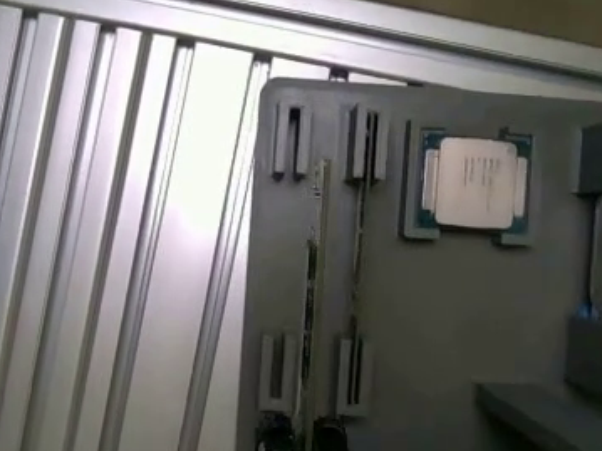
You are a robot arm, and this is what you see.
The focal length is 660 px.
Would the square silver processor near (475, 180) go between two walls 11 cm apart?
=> yes
